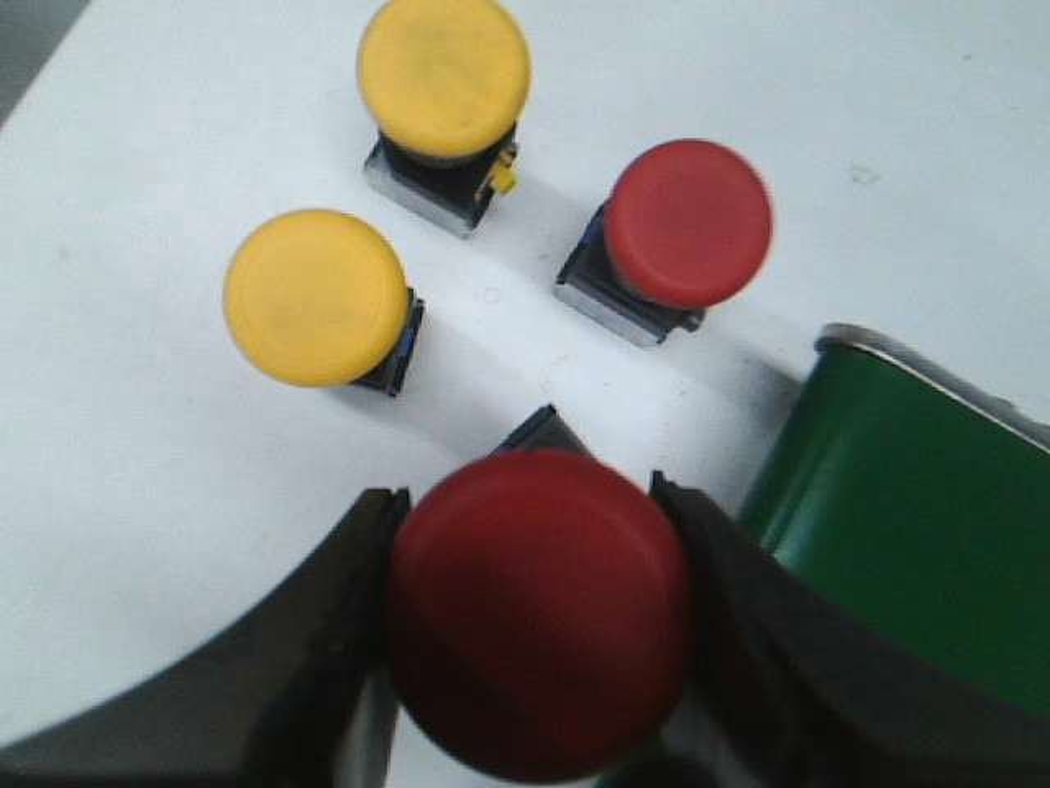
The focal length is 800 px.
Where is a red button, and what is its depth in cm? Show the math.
Location: (686, 212)
Edge pixels: (629, 283), (747, 164)
Size in the image = √((747 − 629)² + (283 − 164)²) = 168 px
True size ≈ 3.8 cm
Distance = focal length × true size / size in the image = 800 × 3.8 / 168 = 18.1 cm
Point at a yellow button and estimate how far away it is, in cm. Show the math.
Location: (315, 299)
Edge pixels: (225, 297), (407, 297)
Size in the image = 407 − 225 = 182 px
True size ≈ 3.7 cm
Distance = focal length × true size / size in the image = 800 × 3.7 / 182 = 16.3 cm
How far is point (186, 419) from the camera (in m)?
0.24
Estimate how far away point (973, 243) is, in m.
0.27
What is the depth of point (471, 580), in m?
0.10
